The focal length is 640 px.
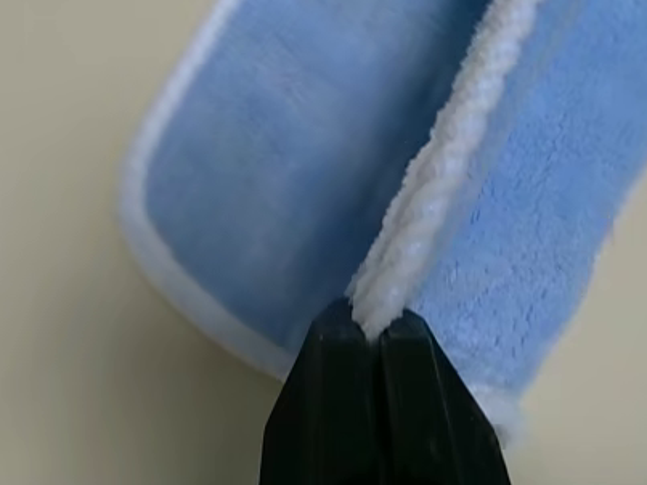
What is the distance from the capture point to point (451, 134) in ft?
0.39

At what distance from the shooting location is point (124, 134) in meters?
0.20

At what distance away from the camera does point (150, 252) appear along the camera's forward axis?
0.19 meters

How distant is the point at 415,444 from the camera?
7.8 cm

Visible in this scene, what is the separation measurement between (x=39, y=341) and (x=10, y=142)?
0.212 ft

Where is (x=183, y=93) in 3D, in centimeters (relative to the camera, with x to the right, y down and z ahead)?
(-4.2, -4.5, 19.0)

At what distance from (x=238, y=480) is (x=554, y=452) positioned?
92 mm

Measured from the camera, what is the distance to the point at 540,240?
0.16 meters

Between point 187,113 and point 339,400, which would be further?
point 187,113

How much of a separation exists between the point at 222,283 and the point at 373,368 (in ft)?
0.31

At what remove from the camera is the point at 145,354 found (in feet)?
0.61

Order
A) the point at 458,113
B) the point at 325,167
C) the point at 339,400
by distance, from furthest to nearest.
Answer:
the point at 325,167
the point at 458,113
the point at 339,400

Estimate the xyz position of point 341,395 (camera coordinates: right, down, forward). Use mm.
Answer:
(2, 20, 85)

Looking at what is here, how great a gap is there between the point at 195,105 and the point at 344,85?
0.04m

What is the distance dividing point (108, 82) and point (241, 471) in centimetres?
12.7

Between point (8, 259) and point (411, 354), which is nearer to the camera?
point (411, 354)

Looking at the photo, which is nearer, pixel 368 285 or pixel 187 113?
pixel 368 285

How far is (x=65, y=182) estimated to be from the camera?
197mm

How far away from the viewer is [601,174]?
164 millimetres

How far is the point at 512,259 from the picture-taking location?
0.16 m

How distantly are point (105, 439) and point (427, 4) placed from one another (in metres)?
0.16

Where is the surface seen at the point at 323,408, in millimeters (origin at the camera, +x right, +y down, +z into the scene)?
(0, 22, 82)

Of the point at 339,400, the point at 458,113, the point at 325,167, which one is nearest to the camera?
the point at 339,400
